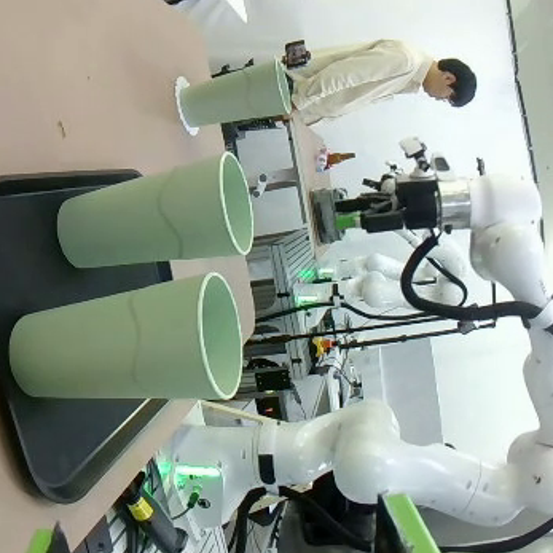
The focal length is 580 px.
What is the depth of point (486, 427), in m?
3.518
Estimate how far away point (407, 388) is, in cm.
258.0
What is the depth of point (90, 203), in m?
0.460
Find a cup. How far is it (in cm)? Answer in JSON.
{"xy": [188, 212], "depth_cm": 42.2}
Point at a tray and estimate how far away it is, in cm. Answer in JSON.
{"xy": [66, 440], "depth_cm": 46.0}
